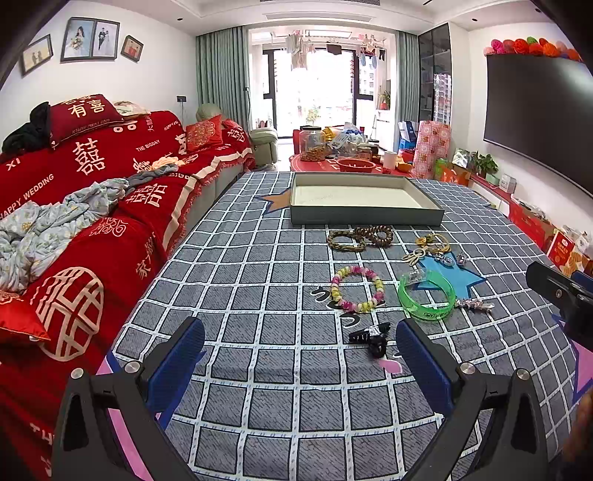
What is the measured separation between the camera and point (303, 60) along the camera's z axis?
3.289m

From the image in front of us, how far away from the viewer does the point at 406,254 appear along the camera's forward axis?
313 mm

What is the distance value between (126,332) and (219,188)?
1640 mm

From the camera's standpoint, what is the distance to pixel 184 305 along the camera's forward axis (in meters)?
0.242

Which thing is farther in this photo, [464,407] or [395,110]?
[395,110]

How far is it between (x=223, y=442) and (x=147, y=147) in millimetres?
1964

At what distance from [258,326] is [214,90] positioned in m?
3.722

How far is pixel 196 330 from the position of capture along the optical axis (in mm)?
96

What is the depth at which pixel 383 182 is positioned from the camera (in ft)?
1.765

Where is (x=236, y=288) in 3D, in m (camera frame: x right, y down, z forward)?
(-0.076, 0.043, 0.266)

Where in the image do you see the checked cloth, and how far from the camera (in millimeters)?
(259, 370), 178 millimeters

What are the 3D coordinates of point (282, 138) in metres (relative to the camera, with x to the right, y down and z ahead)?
(-0.366, -2.480, 4.479)

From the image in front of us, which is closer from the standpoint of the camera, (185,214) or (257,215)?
(257,215)

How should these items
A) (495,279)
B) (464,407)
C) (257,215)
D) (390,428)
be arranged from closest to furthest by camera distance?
(464,407) → (390,428) → (495,279) → (257,215)

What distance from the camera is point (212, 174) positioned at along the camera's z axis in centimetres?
140.6

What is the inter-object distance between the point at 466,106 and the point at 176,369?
3.270m

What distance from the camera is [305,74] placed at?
351.4 cm

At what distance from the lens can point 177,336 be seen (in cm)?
8.3
